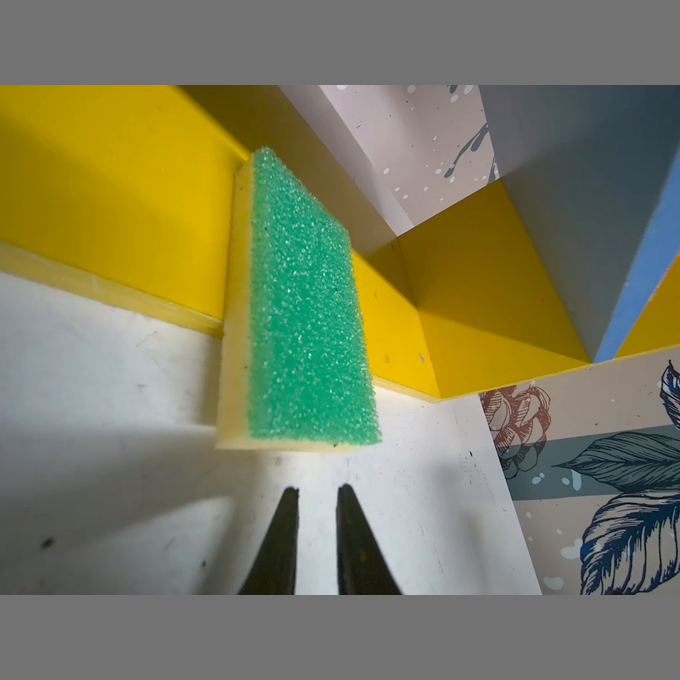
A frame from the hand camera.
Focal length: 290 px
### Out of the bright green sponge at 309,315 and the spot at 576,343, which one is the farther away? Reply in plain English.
Between the spot at 576,343 and the bright green sponge at 309,315, the one that lies farther from the camera is the spot at 576,343.

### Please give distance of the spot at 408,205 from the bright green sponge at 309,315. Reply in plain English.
The real-world distance between the spot at 408,205 and the bright green sponge at 309,315 is approximately 57.9 cm.

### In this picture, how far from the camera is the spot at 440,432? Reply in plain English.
Relative to the camera, the spot at 440,432 sits at a depth of 30.8 cm.

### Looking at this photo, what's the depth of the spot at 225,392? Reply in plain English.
The camera sees the spot at 225,392 at a depth of 8.7 cm.

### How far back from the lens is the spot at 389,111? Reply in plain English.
The depth of the spot at 389,111 is 44.3 cm.

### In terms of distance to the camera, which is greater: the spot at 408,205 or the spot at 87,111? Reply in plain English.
Seen from the camera, of the spot at 408,205 and the spot at 87,111 the further one is the spot at 408,205.

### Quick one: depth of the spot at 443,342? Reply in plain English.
From where the picture was taken, the spot at 443,342 is about 31.6 cm away.

